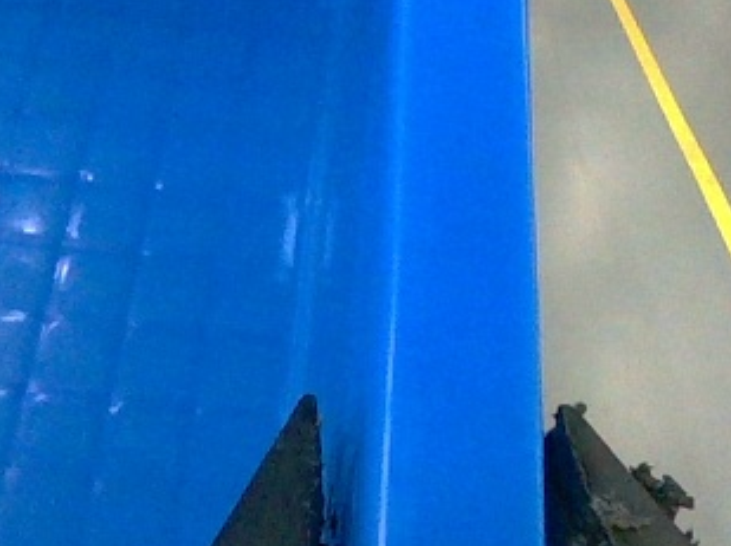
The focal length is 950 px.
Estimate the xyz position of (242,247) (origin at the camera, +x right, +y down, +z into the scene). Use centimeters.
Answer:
(-3.4, -0.7, 26.0)

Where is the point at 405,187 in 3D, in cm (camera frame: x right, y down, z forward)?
(0.4, -0.8, 9.3)

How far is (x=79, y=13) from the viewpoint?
0.942 ft

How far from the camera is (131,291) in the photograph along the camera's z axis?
0.822 feet

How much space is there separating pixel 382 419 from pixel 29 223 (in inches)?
7.97

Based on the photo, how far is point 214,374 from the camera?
0.244 meters

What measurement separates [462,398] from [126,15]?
9.44 inches

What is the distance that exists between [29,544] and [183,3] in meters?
0.165

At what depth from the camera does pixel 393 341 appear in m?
0.084

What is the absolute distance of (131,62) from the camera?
0.926ft

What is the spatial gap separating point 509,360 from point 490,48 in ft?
0.114

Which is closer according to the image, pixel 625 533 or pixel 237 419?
pixel 625 533

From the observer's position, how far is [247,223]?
264 mm

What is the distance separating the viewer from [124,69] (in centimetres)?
28.1

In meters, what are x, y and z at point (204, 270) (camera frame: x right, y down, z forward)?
(-0.044, -0.001, 0.256)

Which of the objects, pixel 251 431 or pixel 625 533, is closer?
pixel 625 533

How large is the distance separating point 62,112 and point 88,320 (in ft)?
0.222

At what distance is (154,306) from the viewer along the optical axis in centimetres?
24.9

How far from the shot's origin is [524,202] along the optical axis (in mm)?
93

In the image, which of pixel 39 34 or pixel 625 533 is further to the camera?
pixel 39 34
